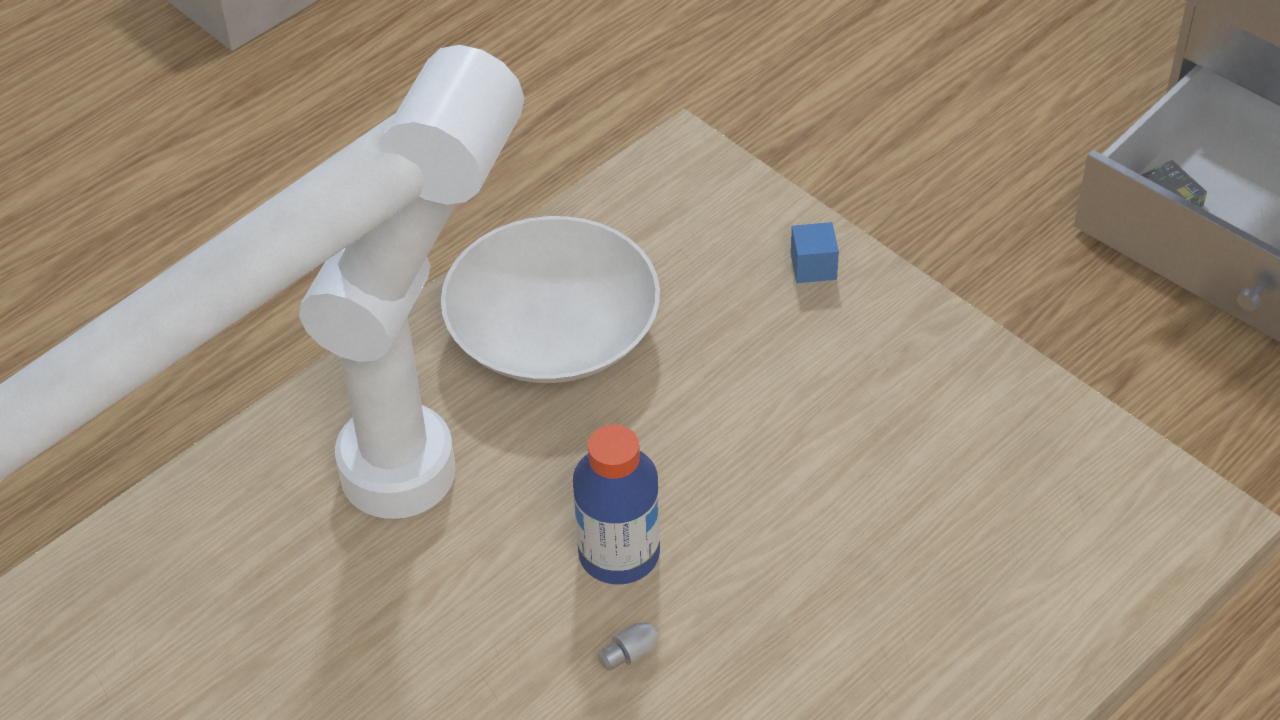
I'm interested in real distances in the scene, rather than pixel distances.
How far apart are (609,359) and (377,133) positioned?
328 mm

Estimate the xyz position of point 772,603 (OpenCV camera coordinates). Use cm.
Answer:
(8.1, 14.8, 130.4)

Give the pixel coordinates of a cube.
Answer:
[814, 252]

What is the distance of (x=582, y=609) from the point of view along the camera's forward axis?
130.4 cm

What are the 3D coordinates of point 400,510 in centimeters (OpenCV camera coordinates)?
(-15.0, 9.4, 134.1)

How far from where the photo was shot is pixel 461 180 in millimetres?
1092

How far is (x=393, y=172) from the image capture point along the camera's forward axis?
3.595ft

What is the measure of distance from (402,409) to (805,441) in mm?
267

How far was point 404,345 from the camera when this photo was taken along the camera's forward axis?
1262 millimetres

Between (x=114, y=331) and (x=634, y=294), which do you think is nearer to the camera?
(x=114, y=331)

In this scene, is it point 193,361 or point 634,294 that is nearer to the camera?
point 634,294

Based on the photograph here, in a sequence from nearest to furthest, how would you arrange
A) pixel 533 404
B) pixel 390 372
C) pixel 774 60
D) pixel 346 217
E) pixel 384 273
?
pixel 346 217
pixel 384 273
pixel 390 372
pixel 533 404
pixel 774 60

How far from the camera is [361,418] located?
51.25 inches

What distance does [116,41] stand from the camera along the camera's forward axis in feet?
9.79

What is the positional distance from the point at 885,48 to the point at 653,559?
1742 mm

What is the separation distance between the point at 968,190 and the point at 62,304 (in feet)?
3.79

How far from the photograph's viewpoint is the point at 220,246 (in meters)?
1.12

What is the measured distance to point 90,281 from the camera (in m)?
2.69

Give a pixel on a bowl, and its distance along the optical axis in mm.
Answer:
(550, 298), 1465 mm
